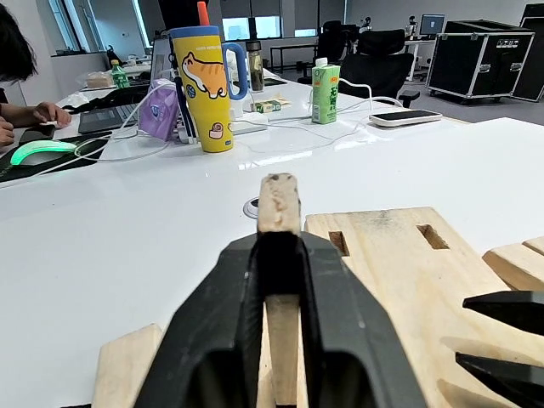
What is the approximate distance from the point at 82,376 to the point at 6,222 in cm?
31.6

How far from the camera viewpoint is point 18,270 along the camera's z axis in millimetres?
267

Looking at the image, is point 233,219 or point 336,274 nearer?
point 336,274

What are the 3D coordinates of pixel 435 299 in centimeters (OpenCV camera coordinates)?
(11.0, 5.4, 17.9)

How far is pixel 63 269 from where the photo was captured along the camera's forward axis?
0.265 metres

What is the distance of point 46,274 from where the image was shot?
0.259m

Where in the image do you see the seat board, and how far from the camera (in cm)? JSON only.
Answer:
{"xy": [382, 255], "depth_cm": 21.8}

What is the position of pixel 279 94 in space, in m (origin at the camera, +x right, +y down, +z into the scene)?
(0.008, -0.520, 1.048)

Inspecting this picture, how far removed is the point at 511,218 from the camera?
29.0 centimetres

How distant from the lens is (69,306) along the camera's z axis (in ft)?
0.733

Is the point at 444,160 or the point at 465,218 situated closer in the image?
the point at 465,218

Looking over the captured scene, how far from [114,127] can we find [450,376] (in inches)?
36.77

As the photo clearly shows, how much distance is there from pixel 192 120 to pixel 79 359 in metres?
0.473

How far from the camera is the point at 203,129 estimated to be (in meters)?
0.523

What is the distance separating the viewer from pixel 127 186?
1.405 feet

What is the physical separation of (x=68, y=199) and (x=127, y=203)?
11.8cm

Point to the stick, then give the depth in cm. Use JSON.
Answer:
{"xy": [279, 196], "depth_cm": 8.2}

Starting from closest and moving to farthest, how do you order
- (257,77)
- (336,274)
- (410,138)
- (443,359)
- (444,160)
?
1. (336,274)
2. (443,359)
3. (444,160)
4. (410,138)
5. (257,77)

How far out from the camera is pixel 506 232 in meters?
0.271
